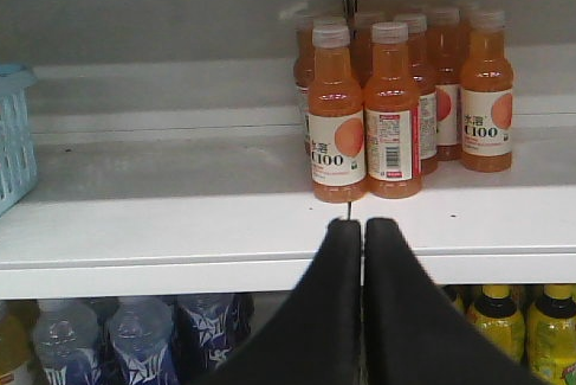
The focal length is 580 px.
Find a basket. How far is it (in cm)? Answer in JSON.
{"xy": [10, 169], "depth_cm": 67.6}
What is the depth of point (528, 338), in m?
0.678
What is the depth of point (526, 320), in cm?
67.9
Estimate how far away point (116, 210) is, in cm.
67.5
